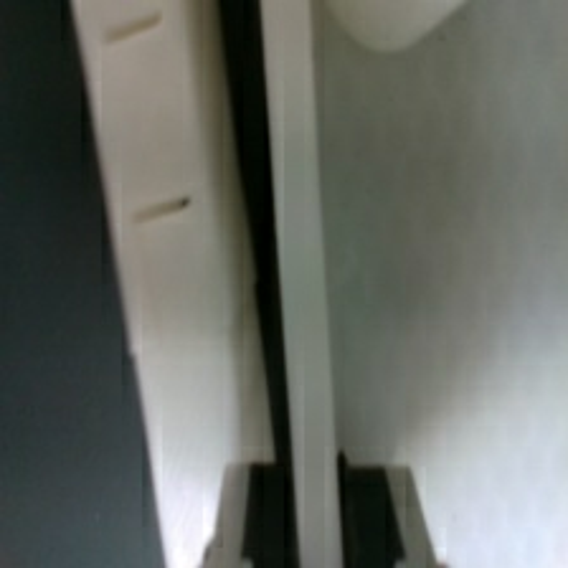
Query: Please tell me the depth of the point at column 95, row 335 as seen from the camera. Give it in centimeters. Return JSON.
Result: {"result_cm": 11.6}
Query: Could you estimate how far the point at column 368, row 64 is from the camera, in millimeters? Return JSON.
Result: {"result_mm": 76}
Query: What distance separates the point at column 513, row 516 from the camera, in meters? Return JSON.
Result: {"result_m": 0.082}
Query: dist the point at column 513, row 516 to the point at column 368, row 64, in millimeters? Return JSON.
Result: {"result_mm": 59}
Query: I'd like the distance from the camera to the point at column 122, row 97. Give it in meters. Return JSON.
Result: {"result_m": 0.079}
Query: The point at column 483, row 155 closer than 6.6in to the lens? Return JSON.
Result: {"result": true}
